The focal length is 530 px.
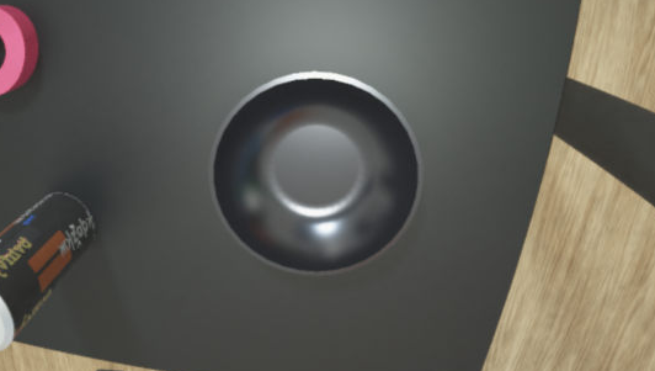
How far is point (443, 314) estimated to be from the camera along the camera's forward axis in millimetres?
395

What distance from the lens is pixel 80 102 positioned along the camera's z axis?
0.34 meters

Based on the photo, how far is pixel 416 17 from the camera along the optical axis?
0.32 m

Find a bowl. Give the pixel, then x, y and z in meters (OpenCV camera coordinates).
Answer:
(315,174), at (-0.008, -0.007, 0.353)

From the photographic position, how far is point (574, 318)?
50.53 inches

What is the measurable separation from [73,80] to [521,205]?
33.1 cm

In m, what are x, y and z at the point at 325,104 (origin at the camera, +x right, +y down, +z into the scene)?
(-0.001, -0.052, 0.332)

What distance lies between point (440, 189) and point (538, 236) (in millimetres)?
952

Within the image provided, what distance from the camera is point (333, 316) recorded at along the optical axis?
39.6 centimetres

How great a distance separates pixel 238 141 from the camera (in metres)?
0.33

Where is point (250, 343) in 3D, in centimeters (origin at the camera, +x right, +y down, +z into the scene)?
(-6.2, 12.6, 40.5)

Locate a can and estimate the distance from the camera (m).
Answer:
[17,271], 0.266 m

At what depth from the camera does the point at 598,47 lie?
3.425ft

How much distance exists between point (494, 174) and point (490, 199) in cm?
1.8

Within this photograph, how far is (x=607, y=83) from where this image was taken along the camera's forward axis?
107.1 centimetres
